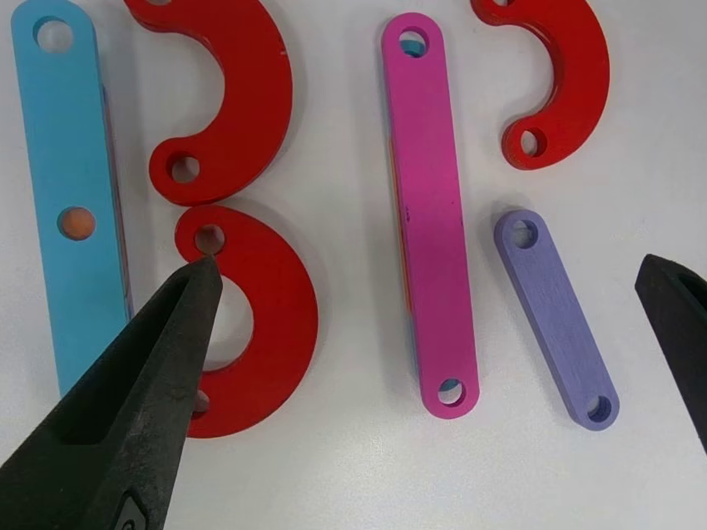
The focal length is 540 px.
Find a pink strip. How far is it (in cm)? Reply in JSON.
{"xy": [431, 208], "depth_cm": 17.7}
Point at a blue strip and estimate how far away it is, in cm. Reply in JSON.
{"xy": [67, 208], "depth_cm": 14.9}
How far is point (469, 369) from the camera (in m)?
0.182
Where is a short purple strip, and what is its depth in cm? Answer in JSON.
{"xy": [554, 316], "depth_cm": 19.1}
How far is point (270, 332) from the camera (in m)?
0.168
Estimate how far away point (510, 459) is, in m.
0.198
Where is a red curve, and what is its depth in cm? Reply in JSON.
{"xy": [571, 75], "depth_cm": 18.6}
